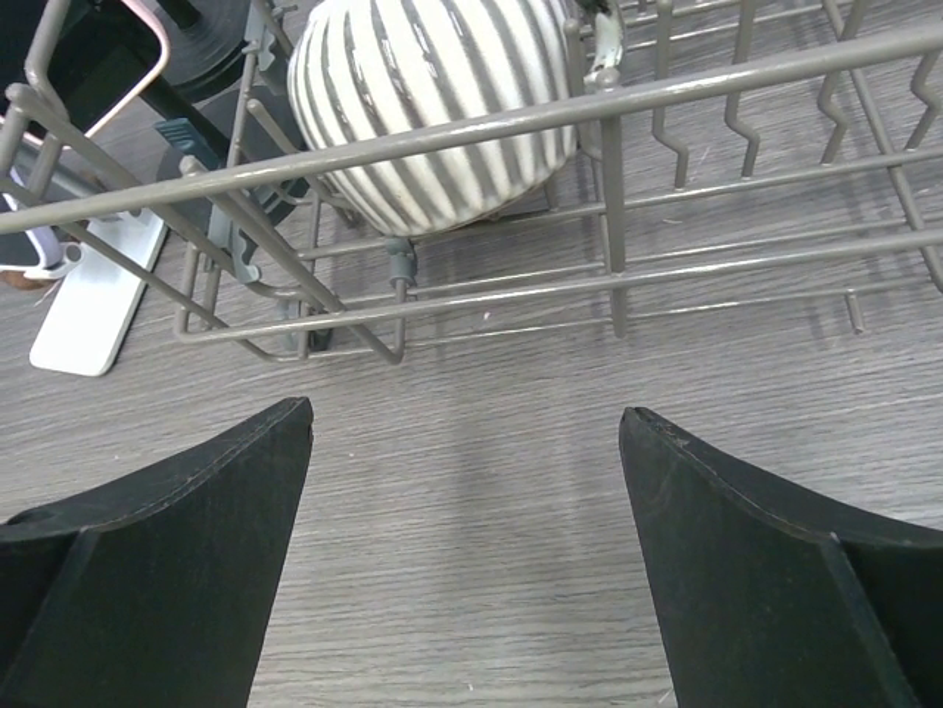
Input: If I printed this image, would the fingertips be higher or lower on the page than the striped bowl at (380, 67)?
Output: Lower
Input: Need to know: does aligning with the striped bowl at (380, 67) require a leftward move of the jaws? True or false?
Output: True
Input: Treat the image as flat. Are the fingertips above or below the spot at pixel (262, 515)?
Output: Above
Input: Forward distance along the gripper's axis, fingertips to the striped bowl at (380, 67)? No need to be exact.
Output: 8 cm
